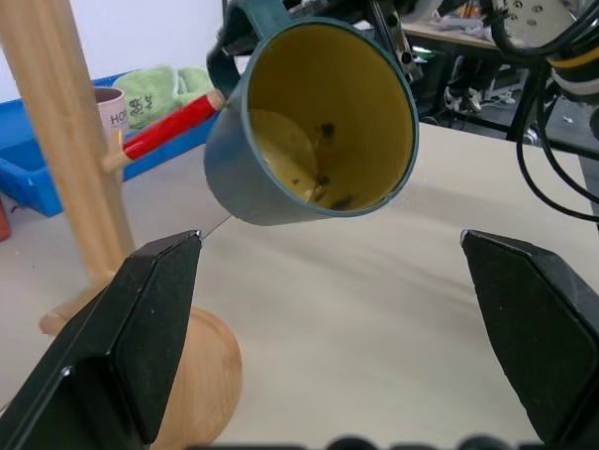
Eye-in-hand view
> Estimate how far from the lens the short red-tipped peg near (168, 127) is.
16.9 cm
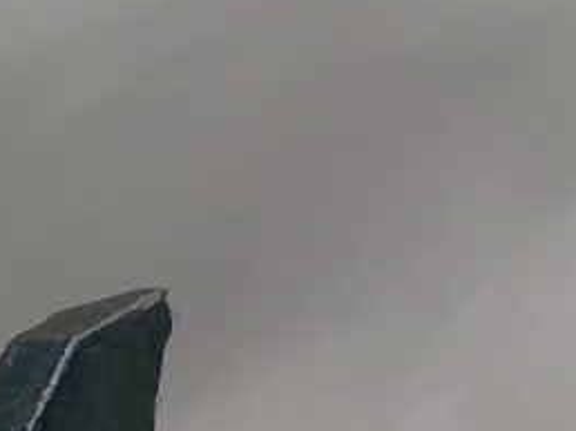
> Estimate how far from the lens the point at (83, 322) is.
8.3 cm
